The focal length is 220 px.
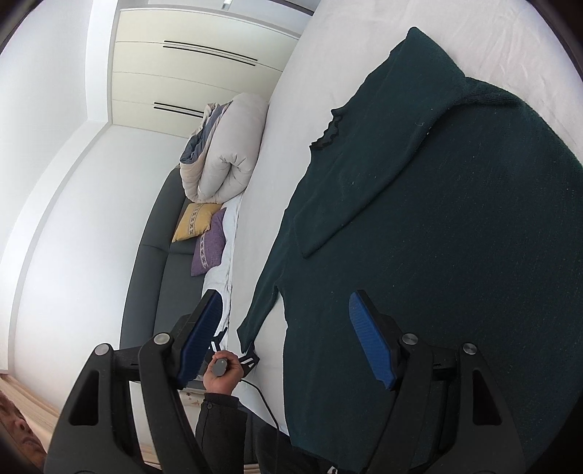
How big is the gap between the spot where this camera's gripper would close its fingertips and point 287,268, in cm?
39.2

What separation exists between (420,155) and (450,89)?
95mm

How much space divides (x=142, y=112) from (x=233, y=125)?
76.94 inches

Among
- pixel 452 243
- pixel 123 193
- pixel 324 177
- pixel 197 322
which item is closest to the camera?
pixel 197 322

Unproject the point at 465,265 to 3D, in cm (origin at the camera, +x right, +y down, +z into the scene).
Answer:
(15.8, 2.1, 15.6)

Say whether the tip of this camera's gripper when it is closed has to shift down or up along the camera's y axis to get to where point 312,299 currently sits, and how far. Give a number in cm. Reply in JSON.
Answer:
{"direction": "down", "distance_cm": 6.7}

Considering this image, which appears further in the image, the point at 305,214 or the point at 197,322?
the point at 305,214

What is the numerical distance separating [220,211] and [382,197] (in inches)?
57.41

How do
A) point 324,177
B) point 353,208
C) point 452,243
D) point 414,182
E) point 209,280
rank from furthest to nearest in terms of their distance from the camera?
1. point 209,280
2. point 324,177
3. point 353,208
4. point 414,182
5. point 452,243

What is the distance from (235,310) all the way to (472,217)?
41.21 inches

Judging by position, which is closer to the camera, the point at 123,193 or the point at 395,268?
the point at 395,268

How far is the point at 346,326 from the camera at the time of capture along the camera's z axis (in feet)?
0.96

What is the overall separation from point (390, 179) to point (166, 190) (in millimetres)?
2150

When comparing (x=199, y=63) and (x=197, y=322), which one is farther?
(x=199, y=63)

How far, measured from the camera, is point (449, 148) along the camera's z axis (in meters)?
0.18

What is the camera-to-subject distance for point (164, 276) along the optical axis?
168.6 cm

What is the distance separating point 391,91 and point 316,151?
241 mm

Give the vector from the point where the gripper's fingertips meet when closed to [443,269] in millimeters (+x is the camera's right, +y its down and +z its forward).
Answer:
(146, -11, 49)

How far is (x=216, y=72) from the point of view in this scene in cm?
175.8

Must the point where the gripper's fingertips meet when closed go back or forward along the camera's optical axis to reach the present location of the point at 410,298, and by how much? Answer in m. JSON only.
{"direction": "forward", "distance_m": 0.076}

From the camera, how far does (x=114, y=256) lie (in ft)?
5.53

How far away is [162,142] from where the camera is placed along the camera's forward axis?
2.36 meters

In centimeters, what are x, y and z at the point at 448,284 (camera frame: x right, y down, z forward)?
(14.8, 3.9, 16.9)

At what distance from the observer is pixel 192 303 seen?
1644mm

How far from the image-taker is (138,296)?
1516 mm

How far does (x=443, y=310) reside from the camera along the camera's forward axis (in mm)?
167

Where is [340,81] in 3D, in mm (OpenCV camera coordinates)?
(119, -370, 413)
